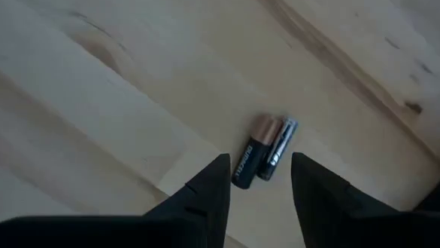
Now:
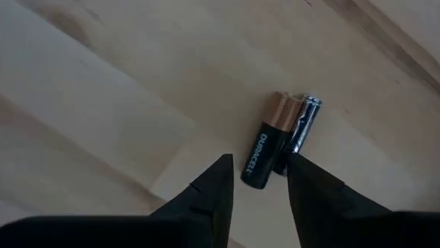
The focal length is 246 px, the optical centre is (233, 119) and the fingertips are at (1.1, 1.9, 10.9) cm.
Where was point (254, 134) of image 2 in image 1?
[243, 145]
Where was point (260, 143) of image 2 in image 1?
[247, 153]
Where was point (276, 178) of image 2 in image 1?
[258, 181]
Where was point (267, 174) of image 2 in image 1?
[251, 178]
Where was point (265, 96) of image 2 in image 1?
[252, 117]
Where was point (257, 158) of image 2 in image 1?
[244, 165]
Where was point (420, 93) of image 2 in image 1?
[377, 119]
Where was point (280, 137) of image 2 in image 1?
[261, 150]
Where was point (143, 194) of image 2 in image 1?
[150, 189]
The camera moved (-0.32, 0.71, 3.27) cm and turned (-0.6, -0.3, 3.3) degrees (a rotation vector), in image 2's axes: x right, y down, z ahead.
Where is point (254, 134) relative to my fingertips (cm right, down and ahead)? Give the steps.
Same point in image 1: (243, 145)
Lens distortion: small
Without the rotation = (243, 145) rotated by (0.6, 0.3, -3.3) degrees = (246, 142)
Shift in x = 246 − 254 = -8 px, too small to triangulate
Estimated depth ≈ 13.1 cm
Right of the camera = (x − centre x) × depth / focal length = (254 − 233) × 13.1 / 246 = 1.1 cm
Down from the camera = (y − centre y) × depth / focal length = (134 − 119) × 13.1 / 246 = 0.8 cm
From the fingertips = (right, down, depth) − fingertips = (1.1, 0.8, 13.1) − (1.1, 1.9, 10.9) = (0.0, -1.1, 2.2) cm
Between the fingers? no
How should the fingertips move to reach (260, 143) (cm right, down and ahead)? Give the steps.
Same point in image 1: (247, 153)
Lens distortion: small
Without the rotation = (247, 153) rotated by (0.6, 0.3, -3.3) degrees = (250, 149)
Shift in x = 250 − 260 = -10 px
Pixels from centre = 250 − 233 = 17 px
Depth = (focal length × move right − pixels from centre × move ahead) / shift = (246 × (-0.32) − 17 × 3.27) / (-10) = (-78.72 − 55.59) / (-10) = -134.31 / (-10) = 13.4 cm
Right of the camera = (x − centre x) × depth / focal length = (260 − 233) × 13.4 / 246 = 1.5 cm
Down from the camera = (y − centre y) × depth / focal length = (143 − 119) × 13.4 / 246 = 1.3 cm
From the fingertips = (right, down, depth) − fingertips = (1.5, 1.3, 13.4) − (1.1, 1.9, 10.9) = (0.4, -0.6, 2.5) cm
Between the fingers? no
